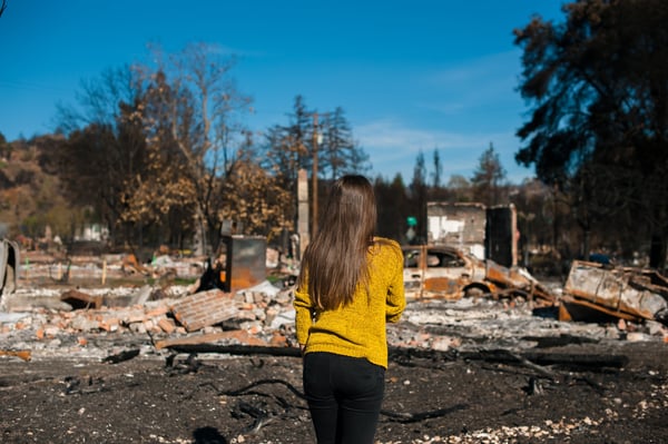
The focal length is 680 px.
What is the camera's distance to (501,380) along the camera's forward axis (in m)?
7.80

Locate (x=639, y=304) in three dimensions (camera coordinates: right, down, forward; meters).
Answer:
(5.76, 1.55, 12.81)

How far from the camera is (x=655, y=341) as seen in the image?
11.4m

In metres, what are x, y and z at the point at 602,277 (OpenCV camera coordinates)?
(5.21, 1.08, 13.16)

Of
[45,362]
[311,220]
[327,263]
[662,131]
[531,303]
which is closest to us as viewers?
[327,263]

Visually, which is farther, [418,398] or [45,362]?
[45,362]

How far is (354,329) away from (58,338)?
936 cm

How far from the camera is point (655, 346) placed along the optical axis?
10789mm

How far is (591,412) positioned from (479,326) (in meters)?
6.57

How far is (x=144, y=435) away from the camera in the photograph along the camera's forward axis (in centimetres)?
558

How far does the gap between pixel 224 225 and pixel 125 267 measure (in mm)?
11193

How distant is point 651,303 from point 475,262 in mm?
5058

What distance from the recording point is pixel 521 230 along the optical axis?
128ft

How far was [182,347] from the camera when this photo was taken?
31.8ft

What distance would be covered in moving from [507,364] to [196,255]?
1167 inches

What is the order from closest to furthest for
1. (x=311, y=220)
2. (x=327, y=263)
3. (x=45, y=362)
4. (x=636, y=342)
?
(x=327, y=263), (x=45, y=362), (x=636, y=342), (x=311, y=220)

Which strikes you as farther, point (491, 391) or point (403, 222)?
point (403, 222)

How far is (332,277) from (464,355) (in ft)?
20.9

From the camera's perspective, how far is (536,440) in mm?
5746

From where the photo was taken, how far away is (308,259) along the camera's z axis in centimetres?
316

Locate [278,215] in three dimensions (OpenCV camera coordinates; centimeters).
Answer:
(-277, -34, 3419)

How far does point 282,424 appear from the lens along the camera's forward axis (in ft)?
19.8

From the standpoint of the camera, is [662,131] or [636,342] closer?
[636,342]
